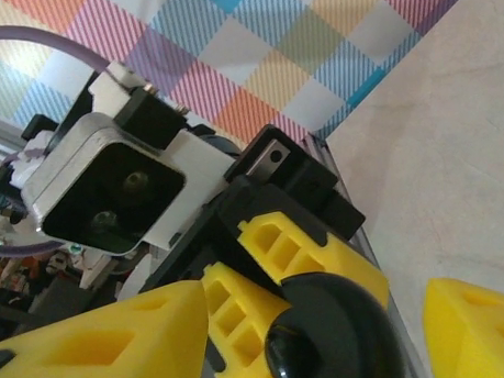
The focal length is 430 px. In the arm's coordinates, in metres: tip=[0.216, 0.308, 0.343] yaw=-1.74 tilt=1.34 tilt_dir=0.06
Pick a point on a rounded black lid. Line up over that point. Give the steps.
Rounded black lid: at (343, 330)
Where the gripper would land: (358, 321)
Offset right in the image ≈ -0.004 m
Offset up in the image ≈ -0.001 m
Image right, in the arm's axes = (cos(yaw), sin(yaw)) = (cos(-1.74), sin(-1.74)) = (-0.168, -0.986)
Image up, in the arm's axes = (-sin(yaw), cos(yaw)) = (0.986, -0.168)
Move = offset right × image right + offset up × image up = -0.004 × (-0.168, -0.986) + (-0.001) × (0.986, -0.168) = (0.000, 0.004) m
New position = tip + move = (0.216, 0.308) + (0.000, 0.004) = (0.216, 0.312) m
Distance to move = √(0.000² + 0.004²) = 0.004 m
Lined up to begin with (within 0.02 m)? 0.004 < 0.02, so yes
